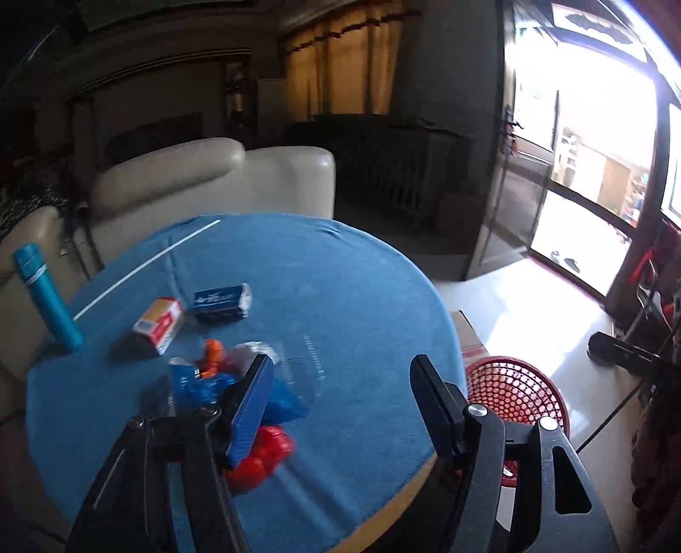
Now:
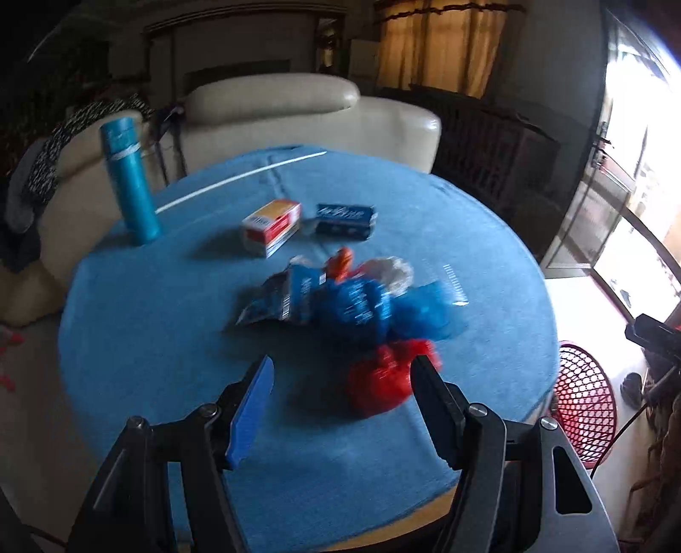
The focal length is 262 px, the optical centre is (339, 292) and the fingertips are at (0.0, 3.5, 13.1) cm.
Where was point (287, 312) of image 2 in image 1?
[172, 410]
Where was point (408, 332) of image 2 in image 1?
[265, 417]
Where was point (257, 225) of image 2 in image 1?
[144, 330]
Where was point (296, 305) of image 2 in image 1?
[178, 402]
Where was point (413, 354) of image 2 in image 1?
[265, 441]
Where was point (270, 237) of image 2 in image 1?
[156, 339]
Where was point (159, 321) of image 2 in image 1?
[92, 424]
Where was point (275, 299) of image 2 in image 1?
[163, 399]
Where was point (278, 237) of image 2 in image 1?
[164, 336]
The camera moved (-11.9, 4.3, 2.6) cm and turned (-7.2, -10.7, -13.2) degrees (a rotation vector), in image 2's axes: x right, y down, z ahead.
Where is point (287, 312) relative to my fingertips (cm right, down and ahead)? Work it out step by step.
Match in image 1: (172, 410)
Lens distortion: too large to triangulate
Depth by eye ≈ 26.1 cm
Right of the camera ≈ -5.3 cm
Down from the camera ≈ 2.1 cm
From the fingertips = (right, down, depth) − fingertips = (-5.3, 2.1, 26.1) − (0.0, 3.5, 13.1) = (-5.3, -1.4, 13.0) cm
Between the fingers? no
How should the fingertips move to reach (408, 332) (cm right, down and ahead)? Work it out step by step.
Match in image 1: (265, 417)
Lens distortion: too large to triangulate
Depth by eye ≈ 22.8 cm
Right of the camera ≈ 6.2 cm
Down from the camera ≈ 3.6 cm
From the fingertips = (right, down, depth) − fingertips = (6.2, 3.6, 22.8) − (0.0, 3.5, 13.1) = (6.2, 0.1, 9.7) cm
Between the fingers? no
